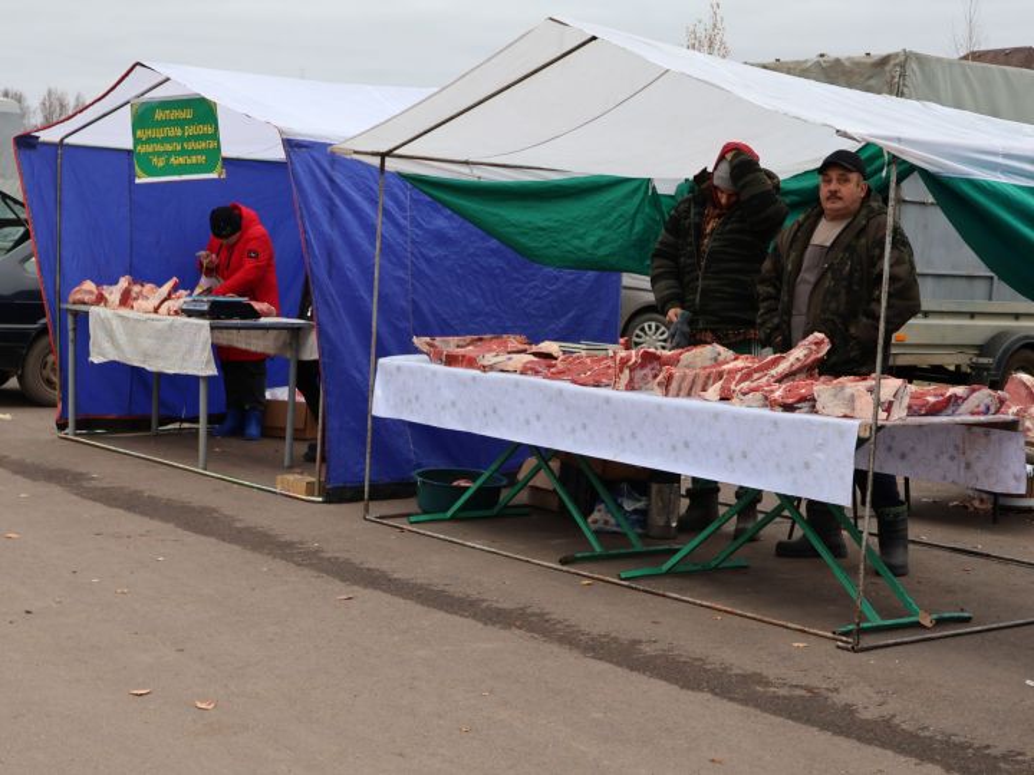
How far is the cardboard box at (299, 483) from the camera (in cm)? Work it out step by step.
Opposite edges: (275, 481), (317, 487)
Real span ≈ 27.1 cm
Span in the image = √((317 − 275)² + (487 − 481)²) = 42 px
Focal length ≈ 1510 px
Distance = focal length × real span / span in the image = 1510 × 27.1 / 42 = 974.3 cm
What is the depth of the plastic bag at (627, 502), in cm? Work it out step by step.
Opposite edges: (587, 518), (646, 518)
Real span ≈ 33.3 cm
Span in the image = 646 − 587 = 59 px
Distance = focal length × real span / span in the image = 1510 × 33.3 / 59 = 852.3 cm
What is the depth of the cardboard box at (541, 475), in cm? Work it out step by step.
Opposite edges: (517, 473), (559, 473)
Real span ≈ 25.9 cm
Span in the image = 559 − 517 = 42 px
Distance = focal length × real span / span in the image = 1510 × 25.9 / 42 = 931.2 cm
